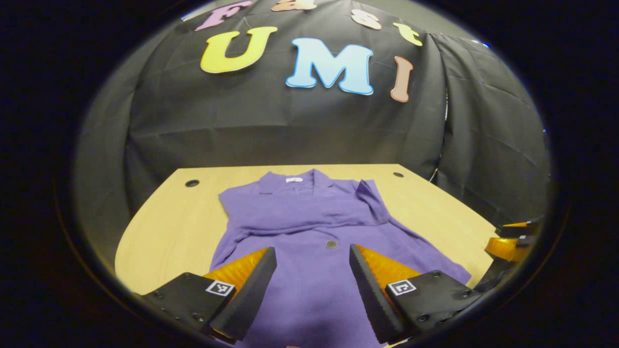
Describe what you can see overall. A purple garment with a collar is laid out on a light-coloured table, with your black and orange gripper fingers reaching over it. Behind the table hangs dark fabric decorated with large colourful letters, including a yellow U and a blue M.
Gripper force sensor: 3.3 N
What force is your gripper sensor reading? 3.3 N
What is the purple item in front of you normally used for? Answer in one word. Wearing
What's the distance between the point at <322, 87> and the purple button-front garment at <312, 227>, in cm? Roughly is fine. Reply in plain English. Between the point at <322, 87> and the purple button-front garment at <312, 227>, the distance is 62 cm.
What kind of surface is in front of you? It is a light wood-coloured tabletop.
